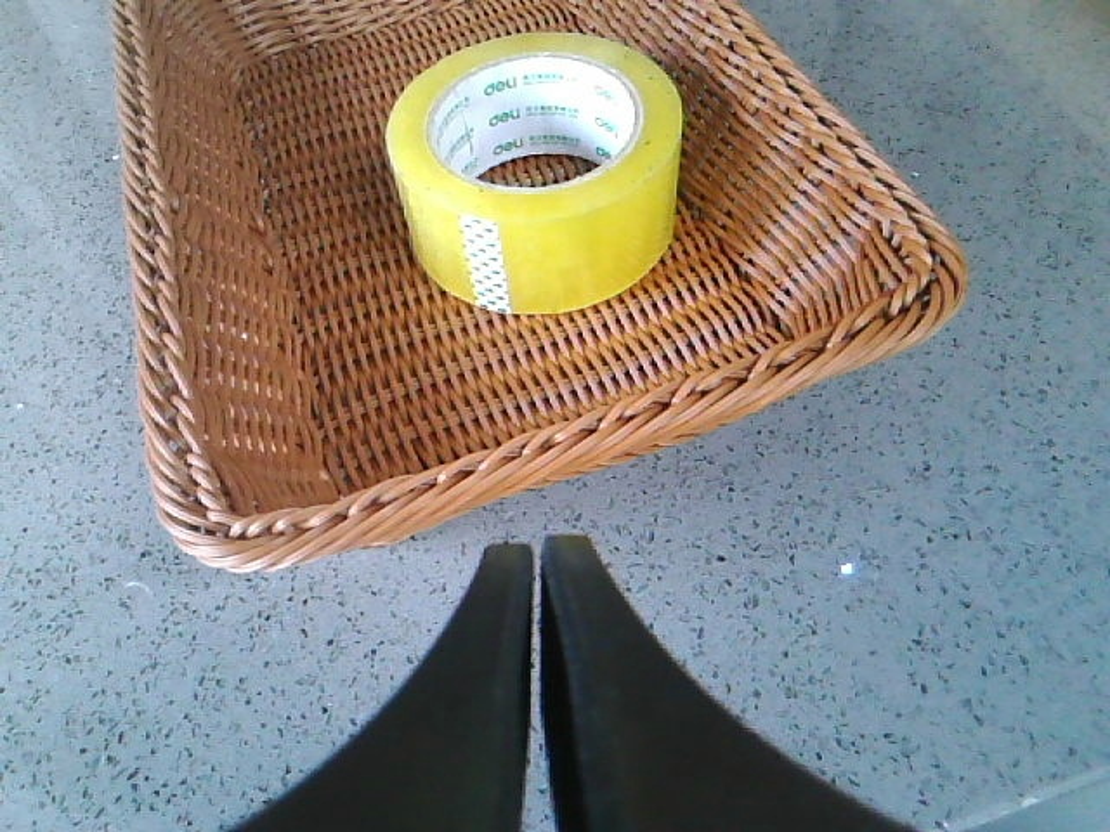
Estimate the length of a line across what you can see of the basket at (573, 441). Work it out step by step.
Actual size ≈ 25.1 cm
Opposite edges: (134, 290), (943, 228)
Size in pixels = sqrt((943 - 134)^2 + (290 - 228)^2) = 811 px
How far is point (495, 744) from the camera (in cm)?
6.8
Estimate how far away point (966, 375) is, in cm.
30.8
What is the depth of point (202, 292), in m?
0.29
